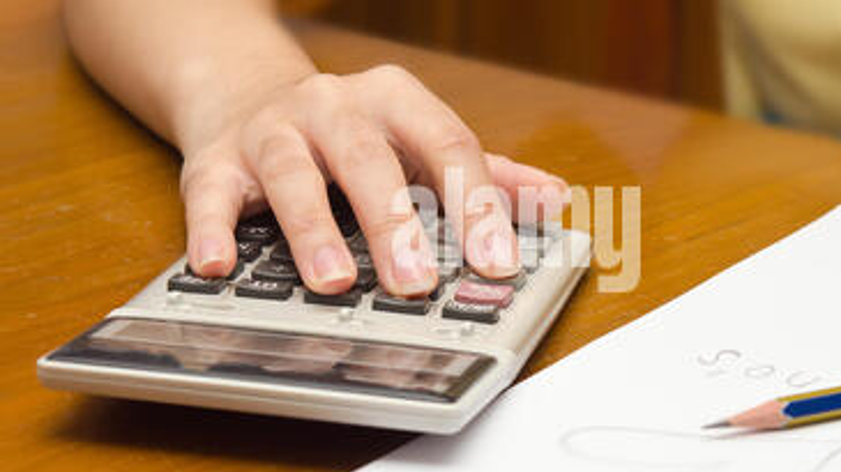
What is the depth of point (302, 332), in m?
0.546
